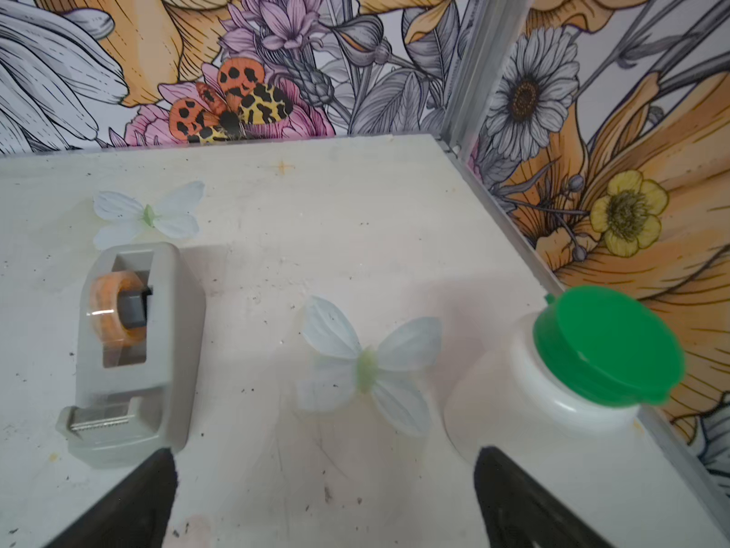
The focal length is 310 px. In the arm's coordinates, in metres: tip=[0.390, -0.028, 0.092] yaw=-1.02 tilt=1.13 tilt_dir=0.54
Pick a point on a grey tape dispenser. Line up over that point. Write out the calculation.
Grey tape dispenser: at (138, 350)
Going straight down, the gripper lands at: (319, 499)
Gap right in the image ~ -0.101 m
Gap up in the image ~ 0.063 m
Image right, in the arm's axes = (cos(yaw), sin(yaw)) = (cos(-1.02), sin(-1.02)) = (0.523, -0.852)
Image up, in the arm's axes = (-sin(yaw), cos(yaw)) = (0.852, 0.523)
Move = gap right * image right + gap up * image up = -0.101 * (0.523, -0.852) + 0.063 * (0.852, 0.523) = (0.001, 0.119) m
Goal = tip + move = (0.390, -0.028) + (0.001, 0.119) = (0.391, 0.091) m
Distance to move = sqrt(0.001**2 + 0.119**2) = 0.119 m
Already lined up (within 0.02 m)? 0.119 >= 0.02, so no
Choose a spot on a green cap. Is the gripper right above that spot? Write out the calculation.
Green cap: at (570, 370)
Going straight down, the gripper lands at: (319, 499)
Gap right in the image ~ 0.087 m
Gap up in the image ~ 0.027 m
Image right, in the arm's axes = (cos(yaw), sin(yaw)) = (cos(-1.02), sin(-1.02)) = (0.523, -0.852)
Image up, in the arm's axes = (-sin(yaw), cos(yaw)) = (0.852, 0.523)
Move = gap right * image right + gap up * image up = 0.087 * (0.523, -0.852) + 0.027 * (0.852, 0.523) = (0.069, -0.060) m
Goal = tip + move = (0.390, -0.028) + (0.069, -0.060) = (0.459, -0.088) m
Distance to move = sqrt(0.069**2 + (-0.060)**2) = 0.091 m
Lined up (within 0.02 m)? 0.091 >= 0.02, so no
